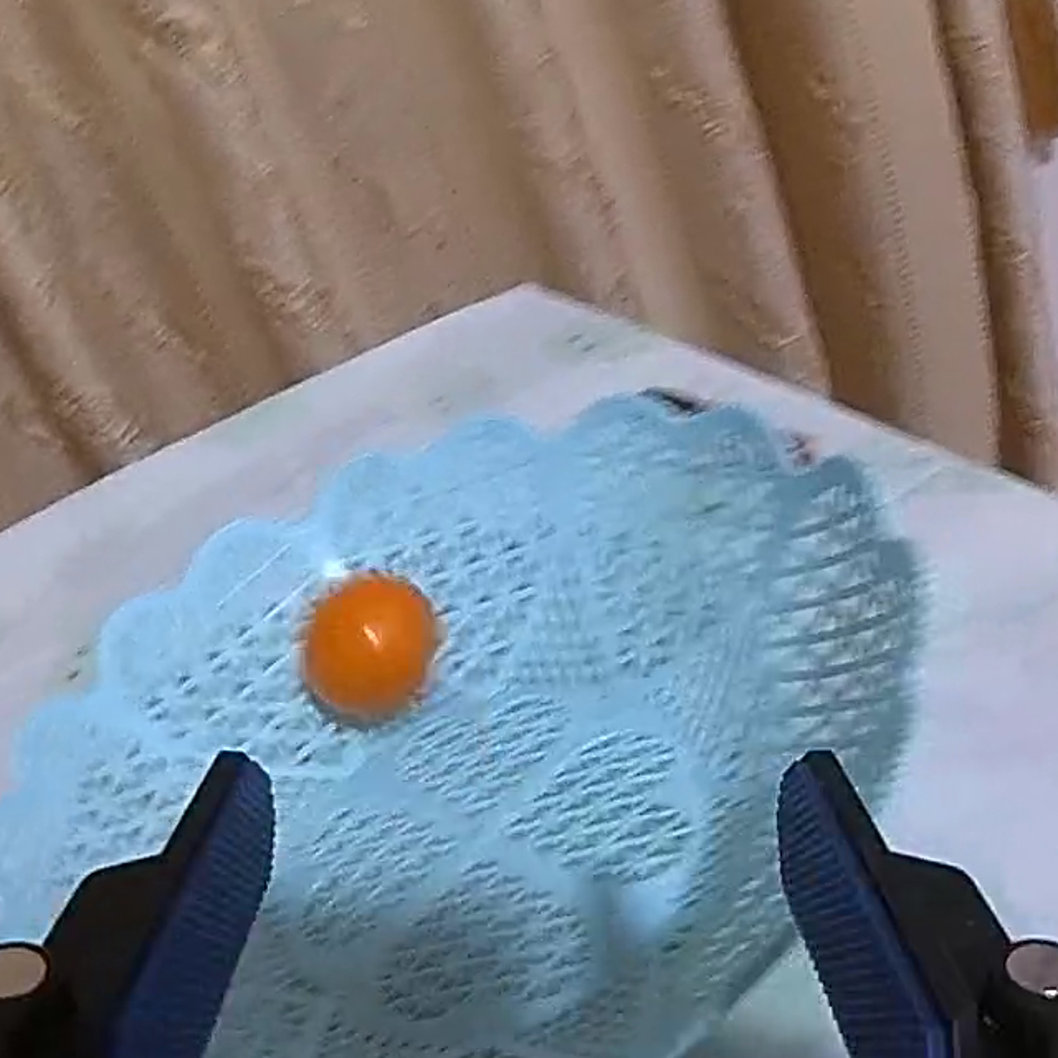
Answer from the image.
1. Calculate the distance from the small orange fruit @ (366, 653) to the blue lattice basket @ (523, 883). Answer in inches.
3.0 inches
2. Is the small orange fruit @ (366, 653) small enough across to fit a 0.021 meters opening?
no
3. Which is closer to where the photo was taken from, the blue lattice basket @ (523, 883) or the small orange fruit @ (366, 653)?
the blue lattice basket
